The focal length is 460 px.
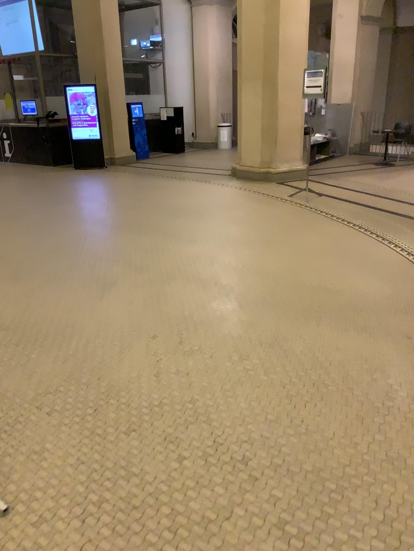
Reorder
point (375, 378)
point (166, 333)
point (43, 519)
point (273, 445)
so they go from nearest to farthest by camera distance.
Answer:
point (43, 519), point (273, 445), point (375, 378), point (166, 333)

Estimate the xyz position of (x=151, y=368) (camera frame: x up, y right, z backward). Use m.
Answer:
(-0.58, -0.32, -2.69)

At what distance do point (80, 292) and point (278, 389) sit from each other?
1977 millimetres

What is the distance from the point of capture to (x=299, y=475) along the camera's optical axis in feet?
6.20

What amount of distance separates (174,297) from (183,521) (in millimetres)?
2068

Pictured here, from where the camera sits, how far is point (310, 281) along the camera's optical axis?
380cm

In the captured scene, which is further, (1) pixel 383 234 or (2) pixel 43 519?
(1) pixel 383 234

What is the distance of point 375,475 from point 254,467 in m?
0.49

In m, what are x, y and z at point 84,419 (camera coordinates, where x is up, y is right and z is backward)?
(-0.74, -0.60, -2.25)

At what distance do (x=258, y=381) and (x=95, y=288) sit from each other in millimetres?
1838

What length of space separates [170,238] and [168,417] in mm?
2947

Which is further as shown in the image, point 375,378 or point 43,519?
point 375,378

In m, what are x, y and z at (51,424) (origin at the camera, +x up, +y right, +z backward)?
(-0.75, -0.75, -2.23)

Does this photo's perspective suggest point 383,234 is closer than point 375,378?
No

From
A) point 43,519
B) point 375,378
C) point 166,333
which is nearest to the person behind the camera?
point 43,519

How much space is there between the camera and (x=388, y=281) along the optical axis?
3.76 metres

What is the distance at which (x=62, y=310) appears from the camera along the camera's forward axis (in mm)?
3449

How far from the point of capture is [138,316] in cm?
333

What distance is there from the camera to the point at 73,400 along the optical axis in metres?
2.40

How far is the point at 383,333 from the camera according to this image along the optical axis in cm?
299

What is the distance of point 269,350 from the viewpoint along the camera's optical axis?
2.83 m

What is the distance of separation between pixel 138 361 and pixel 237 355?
60cm

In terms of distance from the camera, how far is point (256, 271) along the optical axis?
4.07 metres
